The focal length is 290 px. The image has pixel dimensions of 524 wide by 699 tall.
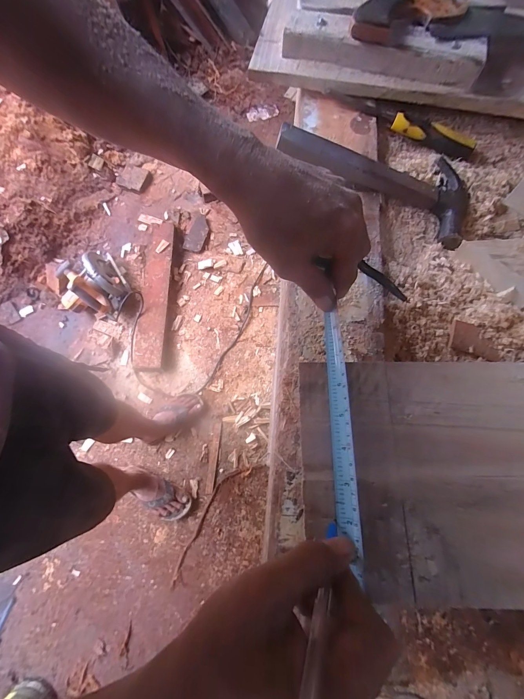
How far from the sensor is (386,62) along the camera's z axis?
425 millimetres

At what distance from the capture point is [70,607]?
0.924m

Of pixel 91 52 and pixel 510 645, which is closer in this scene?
pixel 91 52

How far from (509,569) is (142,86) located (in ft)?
1.336

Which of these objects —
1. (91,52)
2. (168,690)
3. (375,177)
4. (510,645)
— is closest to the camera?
(168,690)

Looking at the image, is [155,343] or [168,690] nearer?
[168,690]

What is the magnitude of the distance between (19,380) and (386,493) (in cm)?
51.5

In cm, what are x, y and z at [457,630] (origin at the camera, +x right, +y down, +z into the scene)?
(60.7, 87.0, 90.6)

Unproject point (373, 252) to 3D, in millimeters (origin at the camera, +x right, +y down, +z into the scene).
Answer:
(143, -123, 372)

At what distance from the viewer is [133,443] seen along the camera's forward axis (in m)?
1.081

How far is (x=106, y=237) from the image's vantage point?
1.411 m

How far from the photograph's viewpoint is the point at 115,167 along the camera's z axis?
1507 mm

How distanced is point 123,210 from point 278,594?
67.66 inches

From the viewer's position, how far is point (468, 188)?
0.421m

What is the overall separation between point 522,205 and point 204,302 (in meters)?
1.109

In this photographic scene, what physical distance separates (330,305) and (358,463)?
0.441 ft

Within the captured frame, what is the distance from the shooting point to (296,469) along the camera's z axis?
294 millimetres

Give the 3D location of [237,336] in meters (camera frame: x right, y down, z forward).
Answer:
(-0.104, -0.053, 1.218)

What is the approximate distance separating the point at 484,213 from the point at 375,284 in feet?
0.719

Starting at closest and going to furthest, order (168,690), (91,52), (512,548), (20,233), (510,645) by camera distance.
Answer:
(168,690) → (91,52) → (512,548) → (510,645) → (20,233)

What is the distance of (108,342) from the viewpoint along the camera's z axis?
4.056 ft

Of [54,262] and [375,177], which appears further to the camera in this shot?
[54,262]

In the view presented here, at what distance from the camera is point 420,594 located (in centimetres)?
20.0
